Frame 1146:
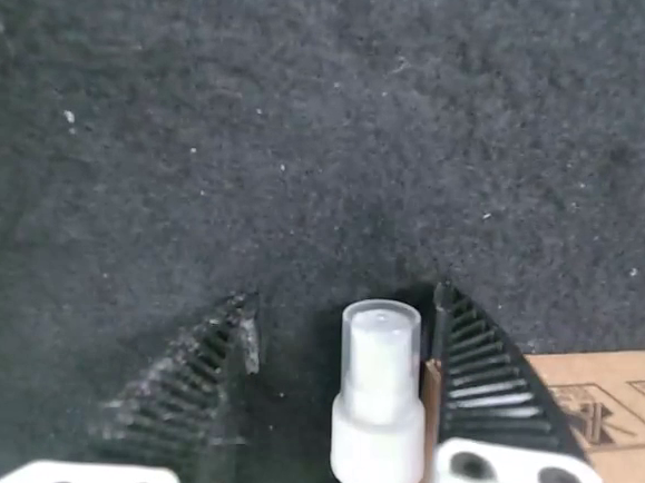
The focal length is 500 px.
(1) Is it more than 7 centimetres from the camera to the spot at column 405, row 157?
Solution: yes
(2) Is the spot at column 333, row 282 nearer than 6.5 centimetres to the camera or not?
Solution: no
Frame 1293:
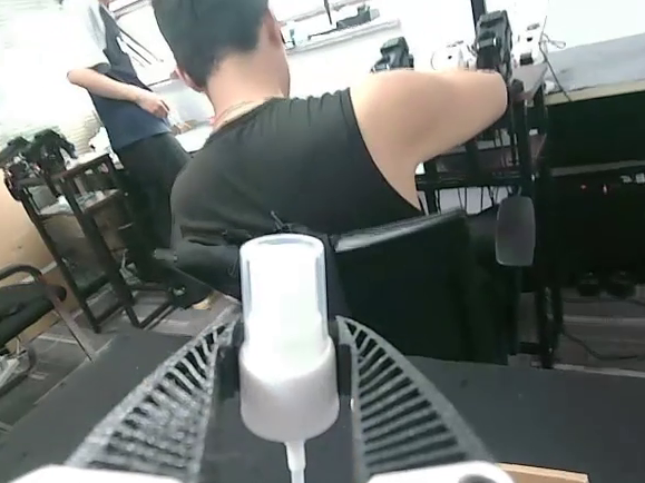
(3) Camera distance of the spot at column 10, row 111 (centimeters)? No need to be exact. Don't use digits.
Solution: two hundred fifty-two centimetres
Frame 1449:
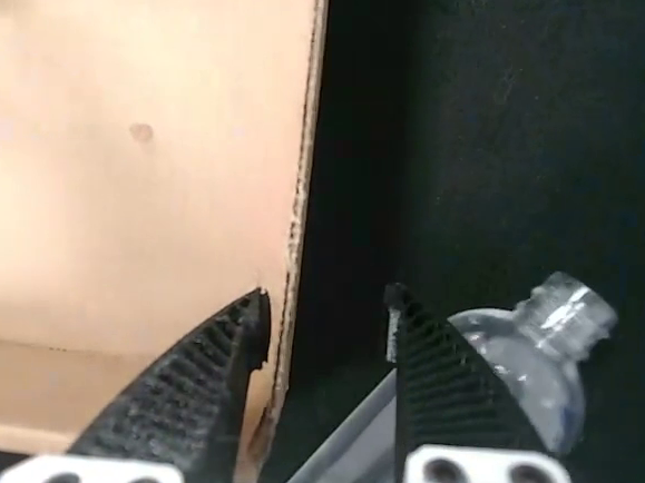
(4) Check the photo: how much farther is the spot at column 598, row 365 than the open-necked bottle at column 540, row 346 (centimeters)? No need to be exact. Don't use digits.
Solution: three centimetres
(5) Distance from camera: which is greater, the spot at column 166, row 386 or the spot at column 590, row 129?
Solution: the spot at column 590, row 129
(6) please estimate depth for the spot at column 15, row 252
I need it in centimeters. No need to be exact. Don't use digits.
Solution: sixteen centimetres
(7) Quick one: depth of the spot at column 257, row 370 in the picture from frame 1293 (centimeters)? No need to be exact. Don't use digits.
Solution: twelve centimetres
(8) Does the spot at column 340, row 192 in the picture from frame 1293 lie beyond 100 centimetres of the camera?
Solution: no
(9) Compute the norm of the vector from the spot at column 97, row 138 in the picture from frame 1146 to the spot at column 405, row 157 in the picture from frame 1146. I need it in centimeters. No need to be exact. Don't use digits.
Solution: seven centimetres
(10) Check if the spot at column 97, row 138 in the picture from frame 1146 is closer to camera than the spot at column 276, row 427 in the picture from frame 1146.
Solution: yes
